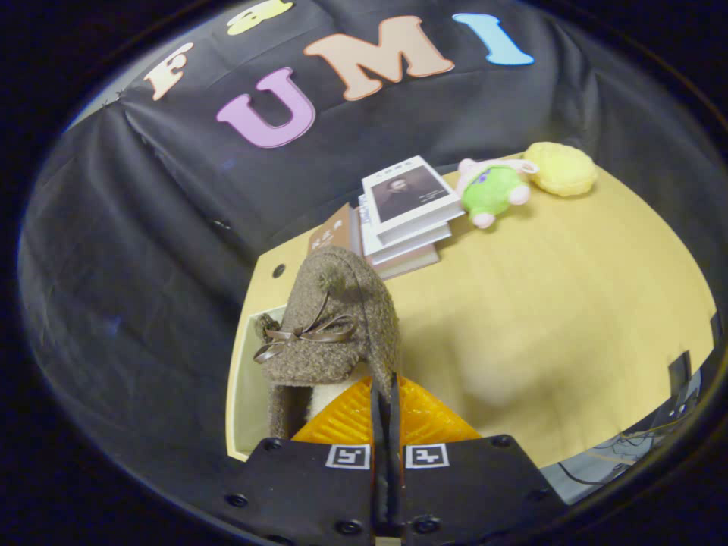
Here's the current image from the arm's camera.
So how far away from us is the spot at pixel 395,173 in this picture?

57.3 cm.

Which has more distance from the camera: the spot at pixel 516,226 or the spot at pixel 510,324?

The spot at pixel 516,226.

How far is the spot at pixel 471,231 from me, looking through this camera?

48.1 cm.

